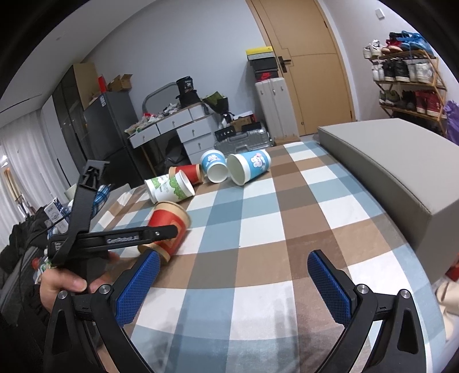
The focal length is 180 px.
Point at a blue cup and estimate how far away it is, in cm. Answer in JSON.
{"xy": [246, 166], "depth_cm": 35.5}
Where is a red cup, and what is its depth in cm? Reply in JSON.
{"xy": [193, 171], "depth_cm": 45.0}
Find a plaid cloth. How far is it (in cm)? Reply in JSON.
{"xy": [236, 302], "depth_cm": 16.6}
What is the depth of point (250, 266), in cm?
20.3
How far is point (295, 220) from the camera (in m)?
0.245
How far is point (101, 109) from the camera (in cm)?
146.3
